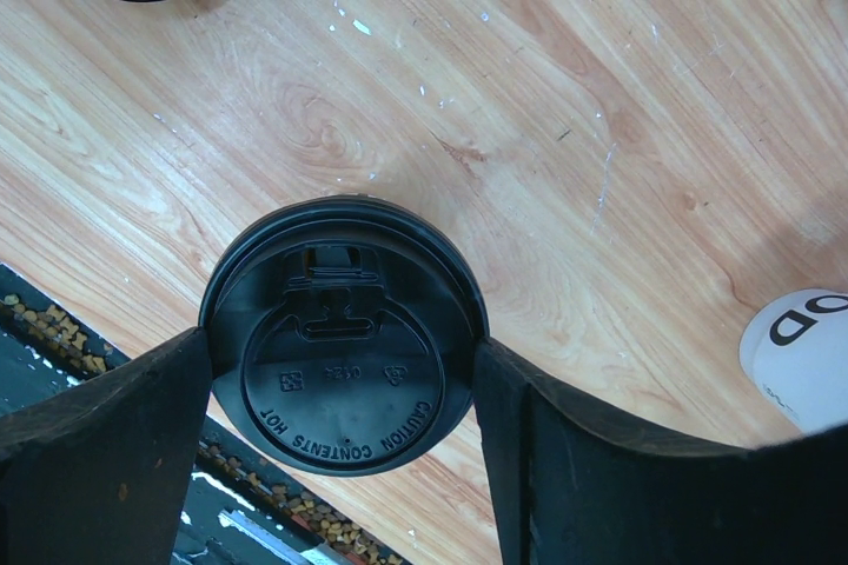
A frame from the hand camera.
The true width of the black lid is 3 inches.
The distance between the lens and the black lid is 5 inches.
